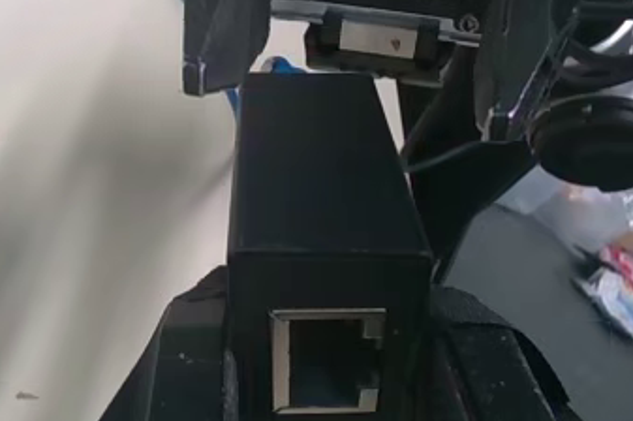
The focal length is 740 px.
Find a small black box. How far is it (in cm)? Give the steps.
Position in the image: (331, 264)
Edges: (231, 337), (419, 337)
Span in the image = 419 - 231 = 188 px
Physical span ≈ 1.9 cm
Depth = focal length · physical span / span in the image = 740 · 1.9 / 188 = 7.5 cm
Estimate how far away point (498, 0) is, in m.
0.14
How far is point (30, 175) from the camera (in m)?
0.33
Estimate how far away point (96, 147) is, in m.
0.37
